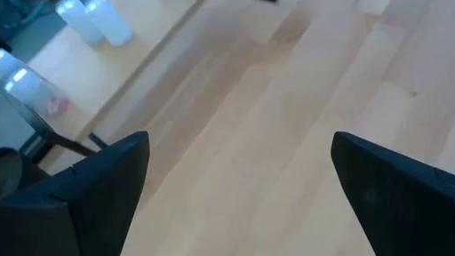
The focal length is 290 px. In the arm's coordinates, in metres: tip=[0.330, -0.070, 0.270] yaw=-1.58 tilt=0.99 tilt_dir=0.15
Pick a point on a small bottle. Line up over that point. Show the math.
Small bottle: pixel (71, 10)
Going straight down, the gripper lands at: (283, 253)
Offset right in the image ≈ -0.220 m
Offset up in the image ≈ 0.262 m
Image right, in the arm's axes = (cos(yaw), sin(yaw)) = (cos(-1.58), sin(-1.58)) = (-0.009, -1.000)
Image up, in the arm's axes = (-sin(yaw), cos(yaw)) = (1.000, -0.009)
Move = offset right × image right + offset up × image up = -0.220 × (-0.009, -1.000) + 0.262 × (1.000, -0.009) = (0.264, 0.218) m
Goal = tip + move = (0.330, -0.070) + (0.264, 0.218) = (0.594, 0.148) m
Distance to move = √(0.264² + 0.218²) = 0.342 m
Lined up to begin with (within 0.02 m)? 0.342 ≥ 0.02, so no
